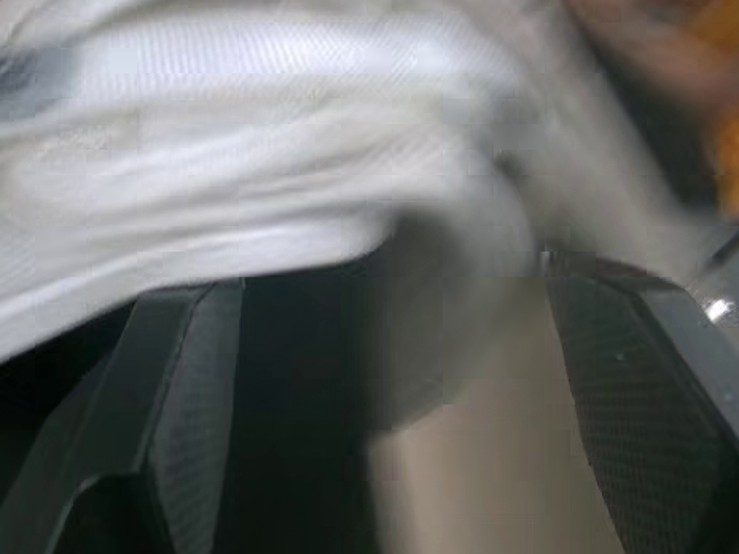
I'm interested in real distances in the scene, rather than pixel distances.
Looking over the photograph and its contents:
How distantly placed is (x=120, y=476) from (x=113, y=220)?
0.038 metres

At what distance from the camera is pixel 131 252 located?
3.33 inches

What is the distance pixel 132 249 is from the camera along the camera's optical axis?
3.34 inches

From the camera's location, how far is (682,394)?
0.065m

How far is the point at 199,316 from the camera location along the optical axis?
0.072 m

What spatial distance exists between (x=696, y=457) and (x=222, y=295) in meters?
0.055

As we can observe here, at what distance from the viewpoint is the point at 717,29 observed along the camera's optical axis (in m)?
0.911

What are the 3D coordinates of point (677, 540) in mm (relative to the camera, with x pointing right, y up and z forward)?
(31, -27, 66)

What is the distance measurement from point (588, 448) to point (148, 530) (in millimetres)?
58

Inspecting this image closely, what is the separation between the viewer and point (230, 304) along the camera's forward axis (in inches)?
3.24

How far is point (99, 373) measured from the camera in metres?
0.064

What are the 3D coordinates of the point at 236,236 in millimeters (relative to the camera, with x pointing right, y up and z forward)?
(-20, 6, 92)

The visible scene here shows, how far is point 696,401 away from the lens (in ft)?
0.207

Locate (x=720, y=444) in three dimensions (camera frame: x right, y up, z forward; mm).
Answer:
(33, -16, 60)

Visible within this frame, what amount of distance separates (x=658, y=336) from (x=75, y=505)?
0.199ft

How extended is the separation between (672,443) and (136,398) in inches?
2.14

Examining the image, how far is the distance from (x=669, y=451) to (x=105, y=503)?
0.056 m

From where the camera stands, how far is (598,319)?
8.2cm
